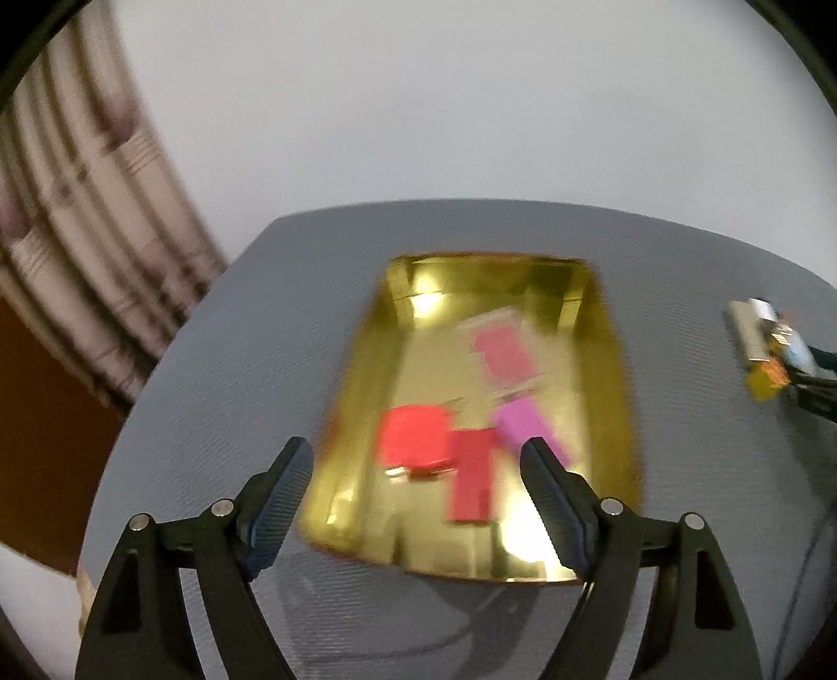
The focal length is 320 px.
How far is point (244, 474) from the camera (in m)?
0.21
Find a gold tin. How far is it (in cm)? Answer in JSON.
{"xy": [361, 366], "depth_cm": 21.2}
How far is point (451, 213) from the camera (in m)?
0.39
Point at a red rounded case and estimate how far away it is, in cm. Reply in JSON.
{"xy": [414, 437], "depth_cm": 19.5}
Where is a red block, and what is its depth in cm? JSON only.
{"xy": [474, 482], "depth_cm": 17.3}
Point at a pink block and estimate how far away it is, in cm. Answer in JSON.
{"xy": [526, 429], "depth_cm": 19.0}
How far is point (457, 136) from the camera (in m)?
0.35
